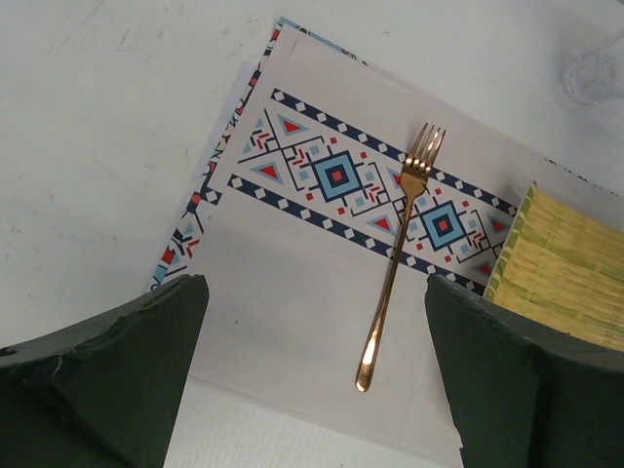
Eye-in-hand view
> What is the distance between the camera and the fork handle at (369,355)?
28.3 cm
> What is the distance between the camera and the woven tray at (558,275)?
31.4 cm
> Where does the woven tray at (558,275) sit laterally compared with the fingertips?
20.2 cm to the right
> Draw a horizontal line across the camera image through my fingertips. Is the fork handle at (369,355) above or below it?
below
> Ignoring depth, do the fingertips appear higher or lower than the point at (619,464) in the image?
higher
